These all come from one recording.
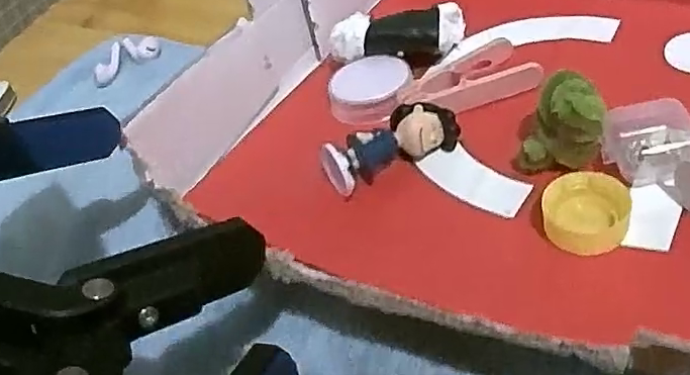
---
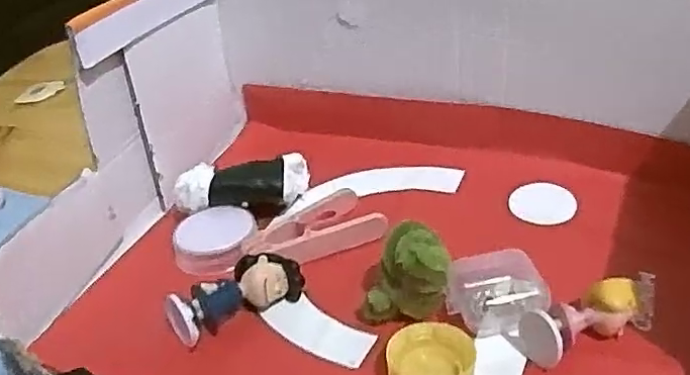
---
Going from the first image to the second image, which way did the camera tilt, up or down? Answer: up
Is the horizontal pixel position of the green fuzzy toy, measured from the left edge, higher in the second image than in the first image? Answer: no
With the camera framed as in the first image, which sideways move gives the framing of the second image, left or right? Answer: right
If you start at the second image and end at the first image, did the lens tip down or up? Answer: down
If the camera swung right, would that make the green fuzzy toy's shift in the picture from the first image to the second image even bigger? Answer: yes
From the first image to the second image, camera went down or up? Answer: up
